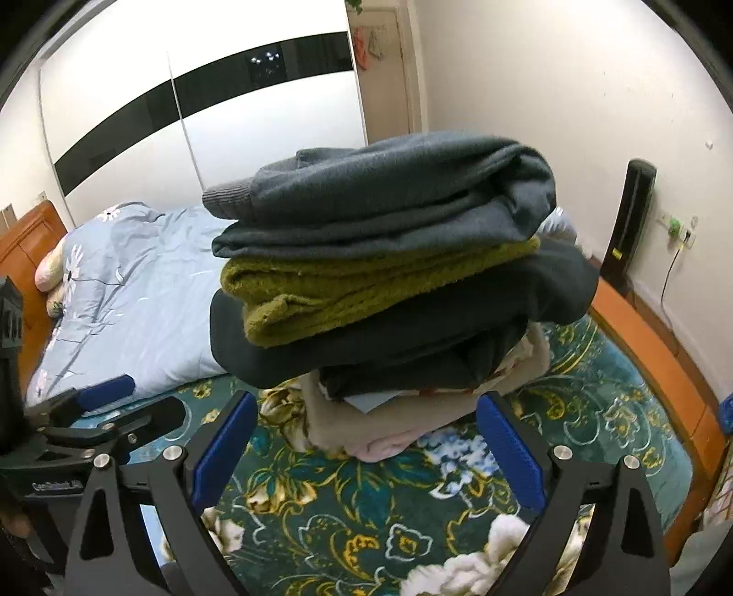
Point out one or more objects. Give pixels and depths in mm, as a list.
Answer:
- grey sweater [390,197]: 161 mm
- floral bedspread [367,495]: 301 mm

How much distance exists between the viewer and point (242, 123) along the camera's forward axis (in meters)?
1.198

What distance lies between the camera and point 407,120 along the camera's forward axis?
2.309 meters

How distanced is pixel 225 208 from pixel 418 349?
18.5 cm

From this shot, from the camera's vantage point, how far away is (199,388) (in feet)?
1.563

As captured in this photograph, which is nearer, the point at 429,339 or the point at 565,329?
the point at 429,339

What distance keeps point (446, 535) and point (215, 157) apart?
1.815 m

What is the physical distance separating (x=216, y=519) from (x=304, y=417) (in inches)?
8.68

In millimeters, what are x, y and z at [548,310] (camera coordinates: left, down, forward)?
(-165, -5, 219)

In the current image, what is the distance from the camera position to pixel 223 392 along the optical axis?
1.529ft

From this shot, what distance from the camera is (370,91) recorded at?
2.447 metres

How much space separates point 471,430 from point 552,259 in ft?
0.778

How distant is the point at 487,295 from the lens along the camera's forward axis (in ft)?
0.700

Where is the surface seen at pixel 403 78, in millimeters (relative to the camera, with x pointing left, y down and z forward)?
(-358, -2274, 1978)

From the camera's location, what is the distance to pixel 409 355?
0.243 m

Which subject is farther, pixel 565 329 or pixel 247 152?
pixel 247 152

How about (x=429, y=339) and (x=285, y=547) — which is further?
(x=285, y=547)

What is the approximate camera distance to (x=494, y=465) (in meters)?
0.290
